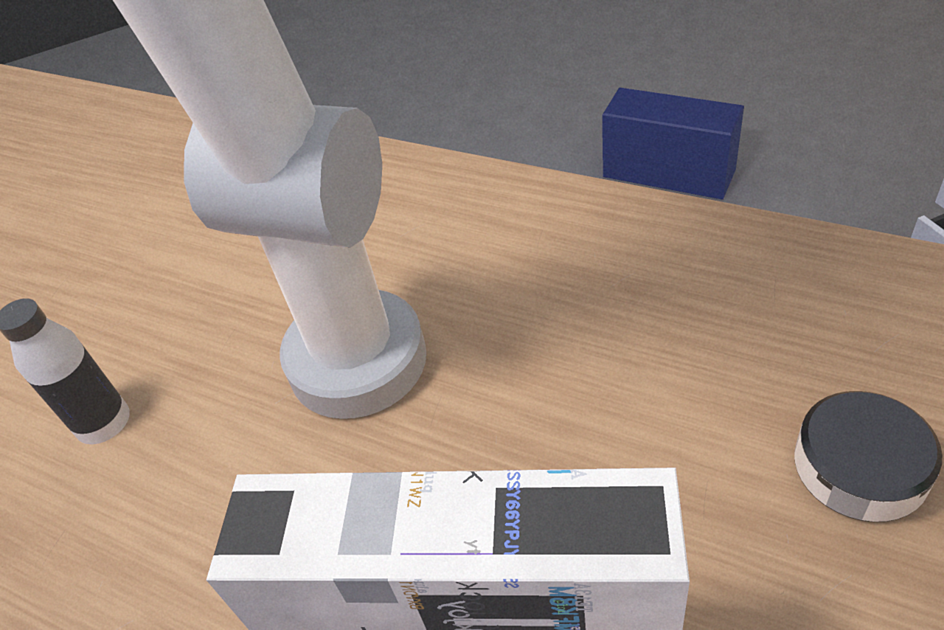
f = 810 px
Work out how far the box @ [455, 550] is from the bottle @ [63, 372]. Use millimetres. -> 373 mm
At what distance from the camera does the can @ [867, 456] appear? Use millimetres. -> 523 mm
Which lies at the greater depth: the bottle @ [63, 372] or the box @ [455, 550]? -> the bottle
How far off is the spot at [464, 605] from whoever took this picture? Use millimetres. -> 388 mm
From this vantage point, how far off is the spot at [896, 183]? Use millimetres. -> 2013 mm
